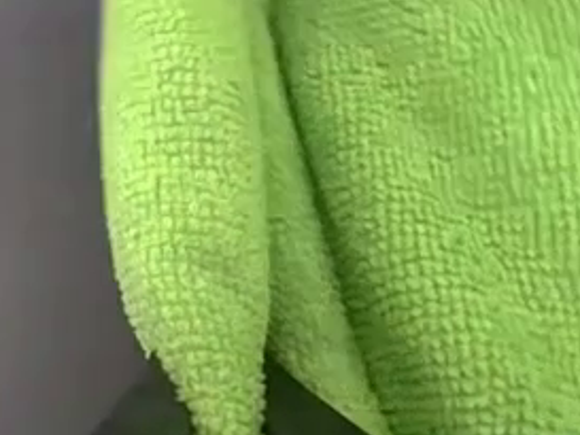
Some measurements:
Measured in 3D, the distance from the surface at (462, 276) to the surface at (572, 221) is 0.7 in.
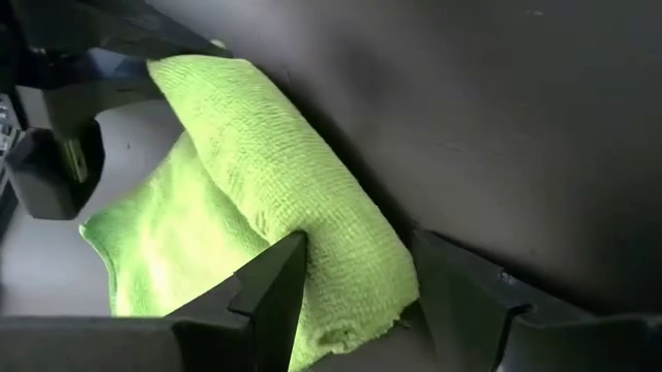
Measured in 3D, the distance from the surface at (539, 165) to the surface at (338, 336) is 3.1 in.
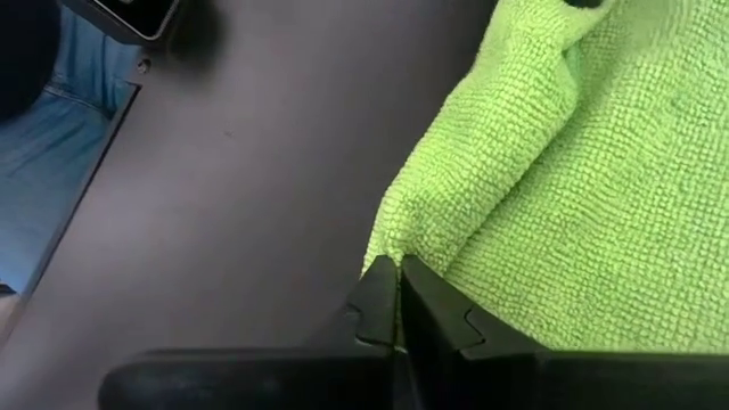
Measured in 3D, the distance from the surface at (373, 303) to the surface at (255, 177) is 3.8 in.
